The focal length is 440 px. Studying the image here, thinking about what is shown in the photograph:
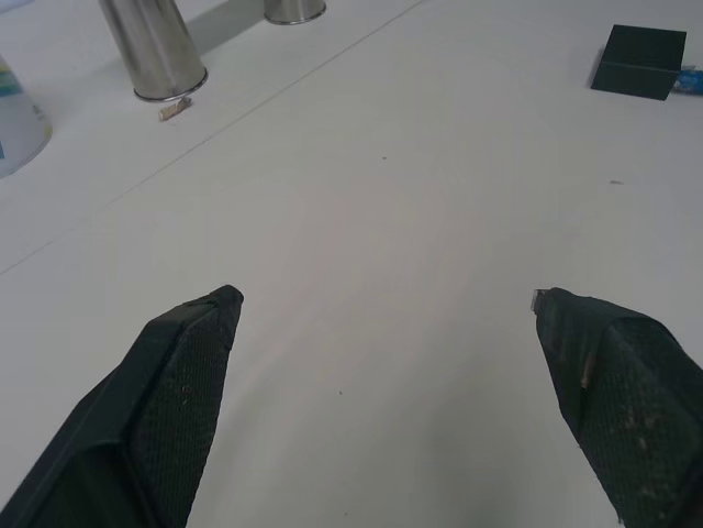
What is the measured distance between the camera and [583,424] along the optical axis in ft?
0.259

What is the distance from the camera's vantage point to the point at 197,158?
281mm

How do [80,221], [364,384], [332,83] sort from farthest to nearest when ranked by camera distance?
[332,83], [80,221], [364,384]

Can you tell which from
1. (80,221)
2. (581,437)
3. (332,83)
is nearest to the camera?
(581,437)

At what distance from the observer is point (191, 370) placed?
0.074 m

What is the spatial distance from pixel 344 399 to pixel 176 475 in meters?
0.101

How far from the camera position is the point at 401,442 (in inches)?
5.89

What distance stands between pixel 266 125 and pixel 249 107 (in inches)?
1.18

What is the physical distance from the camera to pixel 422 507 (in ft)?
0.441

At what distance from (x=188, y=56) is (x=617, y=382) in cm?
37.7

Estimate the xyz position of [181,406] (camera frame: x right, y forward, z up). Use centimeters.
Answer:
(-2.8, 7.0, -2.3)

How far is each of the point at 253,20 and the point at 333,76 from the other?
0.145 meters

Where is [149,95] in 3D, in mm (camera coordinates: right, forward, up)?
(-160, 343, 136)

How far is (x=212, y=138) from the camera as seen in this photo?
0.294 m

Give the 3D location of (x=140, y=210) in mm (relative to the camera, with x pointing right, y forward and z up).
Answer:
(-124, 254, 32)

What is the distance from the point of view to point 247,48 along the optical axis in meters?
0.373

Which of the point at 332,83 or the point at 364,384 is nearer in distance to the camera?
the point at 364,384

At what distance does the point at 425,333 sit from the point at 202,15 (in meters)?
0.415

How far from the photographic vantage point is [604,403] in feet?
0.238

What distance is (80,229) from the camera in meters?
0.249

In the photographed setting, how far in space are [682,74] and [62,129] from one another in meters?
0.435

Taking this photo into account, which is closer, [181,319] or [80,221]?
[181,319]

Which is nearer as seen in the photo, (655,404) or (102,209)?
(655,404)
